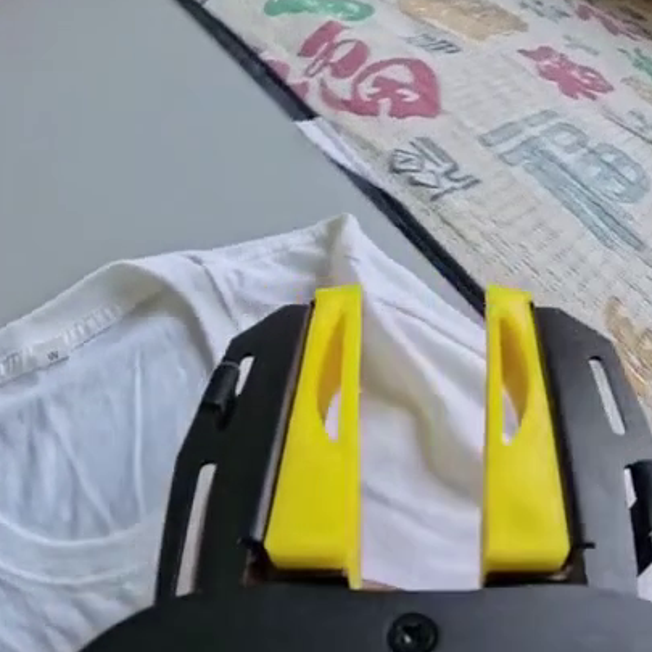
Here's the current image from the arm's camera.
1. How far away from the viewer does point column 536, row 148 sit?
34.9cm
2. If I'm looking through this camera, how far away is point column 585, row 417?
7.5cm
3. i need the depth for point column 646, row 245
29.6cm
